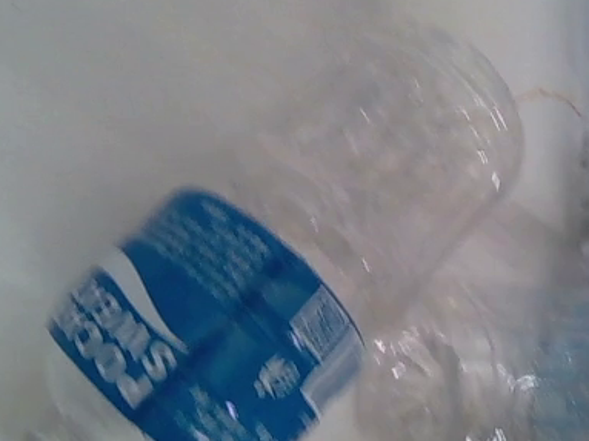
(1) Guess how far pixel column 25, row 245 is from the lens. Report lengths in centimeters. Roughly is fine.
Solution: 17 cm
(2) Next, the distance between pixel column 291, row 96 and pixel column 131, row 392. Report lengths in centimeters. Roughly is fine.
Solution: 11 cm
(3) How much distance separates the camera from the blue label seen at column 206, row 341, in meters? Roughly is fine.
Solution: 0.12 m
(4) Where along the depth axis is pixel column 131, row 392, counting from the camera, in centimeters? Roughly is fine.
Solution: 12 cm
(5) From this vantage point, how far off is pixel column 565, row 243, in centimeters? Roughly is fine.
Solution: 23 cm
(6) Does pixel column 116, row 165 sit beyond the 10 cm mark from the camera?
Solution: yes
